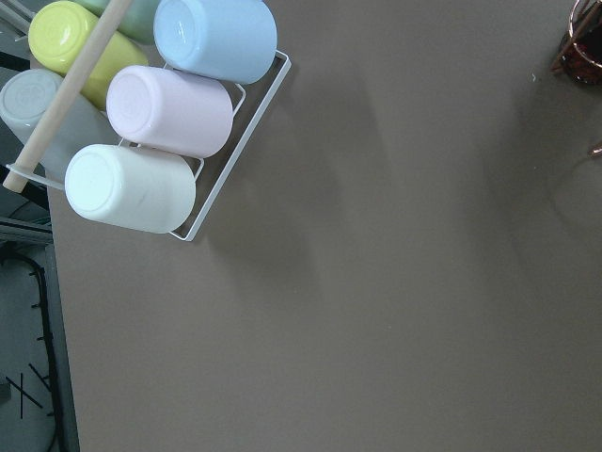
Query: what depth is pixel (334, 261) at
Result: 0.440 m
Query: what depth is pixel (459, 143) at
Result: 0.431 m
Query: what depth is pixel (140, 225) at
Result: 0.358 m
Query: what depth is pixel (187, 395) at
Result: 0.451 m
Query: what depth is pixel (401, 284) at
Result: 0.423 m
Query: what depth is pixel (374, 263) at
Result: 0.431 m
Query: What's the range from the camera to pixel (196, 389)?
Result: 0.451 m
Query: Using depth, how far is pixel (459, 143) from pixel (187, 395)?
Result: 0.375 m
